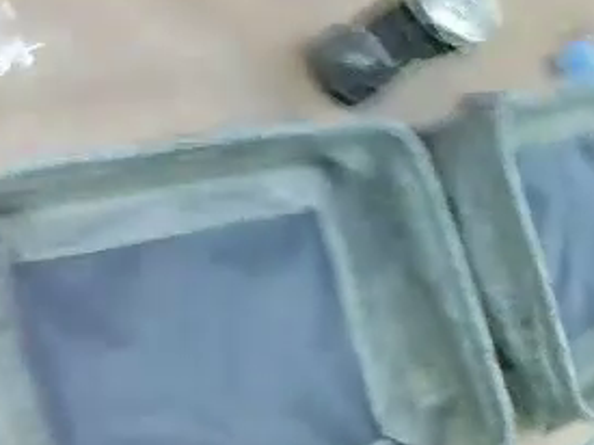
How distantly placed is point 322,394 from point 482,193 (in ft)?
0.532

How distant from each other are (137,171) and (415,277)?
187 mm

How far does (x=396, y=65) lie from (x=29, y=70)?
23.1 centimetres

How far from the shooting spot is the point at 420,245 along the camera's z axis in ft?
1.550

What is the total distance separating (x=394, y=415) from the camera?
48.5 cm

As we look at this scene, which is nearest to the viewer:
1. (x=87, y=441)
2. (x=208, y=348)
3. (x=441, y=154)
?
(x=87, y=441)

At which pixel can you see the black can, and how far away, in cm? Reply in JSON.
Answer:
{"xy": [405, 31], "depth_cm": 46.0}

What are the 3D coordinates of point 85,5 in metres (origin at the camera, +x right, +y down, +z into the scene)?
(-0.133, -0.134, 0.464)

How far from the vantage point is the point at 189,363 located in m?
0.442

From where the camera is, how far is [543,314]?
0.471 m

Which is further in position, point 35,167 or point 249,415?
point 249,415

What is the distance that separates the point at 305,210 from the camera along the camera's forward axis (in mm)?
499

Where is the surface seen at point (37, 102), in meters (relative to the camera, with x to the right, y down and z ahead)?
(-0.151, -0.070, 0.435)

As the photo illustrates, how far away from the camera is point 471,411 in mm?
449

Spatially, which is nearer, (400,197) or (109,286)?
(109,286)

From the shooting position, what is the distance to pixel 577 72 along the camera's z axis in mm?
657

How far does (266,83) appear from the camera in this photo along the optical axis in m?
0.519

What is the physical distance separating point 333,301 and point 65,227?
177 mm
